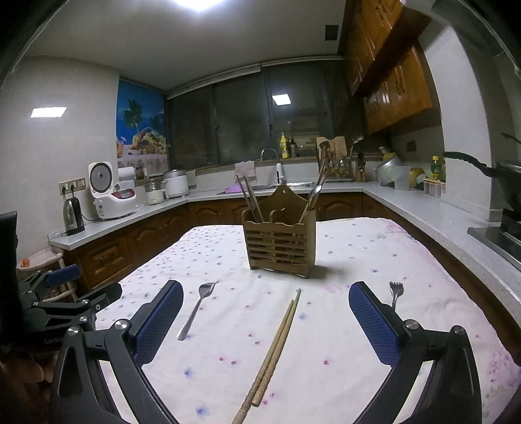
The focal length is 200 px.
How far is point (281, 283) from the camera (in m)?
0.385
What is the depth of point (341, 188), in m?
1.330
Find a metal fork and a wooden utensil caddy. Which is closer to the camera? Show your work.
Metal fork: pixel (397, 287), depth ≈ 29.8 cm
Wooden utensil caddy: pixel (277, 245), depth ≈ 41.0 cm
Depths: 29.8 < 41.0
Closer to the camera: metal fork
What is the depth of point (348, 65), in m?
1.391
